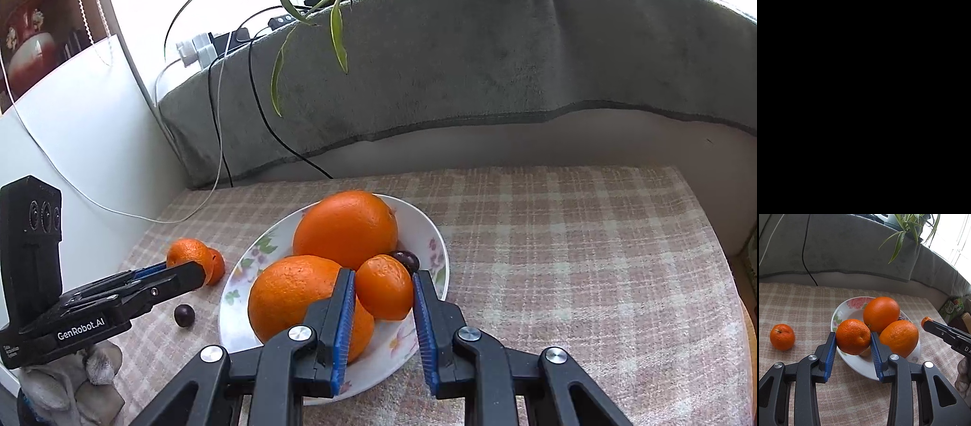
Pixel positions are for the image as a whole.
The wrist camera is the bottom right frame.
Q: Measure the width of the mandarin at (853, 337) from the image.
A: 1.3 in.
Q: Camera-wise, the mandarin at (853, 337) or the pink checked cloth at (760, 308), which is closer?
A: The mandarin.
